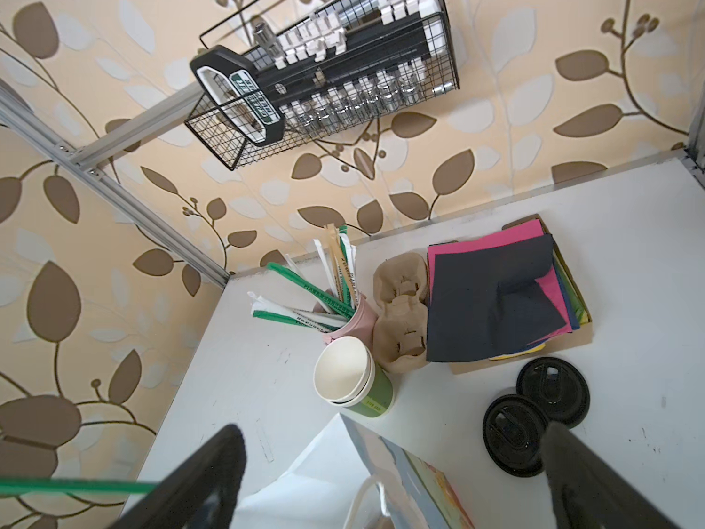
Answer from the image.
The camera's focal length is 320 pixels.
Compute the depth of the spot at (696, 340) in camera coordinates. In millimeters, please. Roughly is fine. about 345 millimetres
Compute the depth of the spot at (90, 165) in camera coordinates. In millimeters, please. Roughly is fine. about 785 millimetres
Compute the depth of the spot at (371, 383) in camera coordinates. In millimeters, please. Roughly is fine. about 441 millimetres
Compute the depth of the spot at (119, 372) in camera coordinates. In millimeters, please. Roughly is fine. about 799 millimetres
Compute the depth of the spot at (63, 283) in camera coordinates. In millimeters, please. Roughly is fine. about 747 millimetres
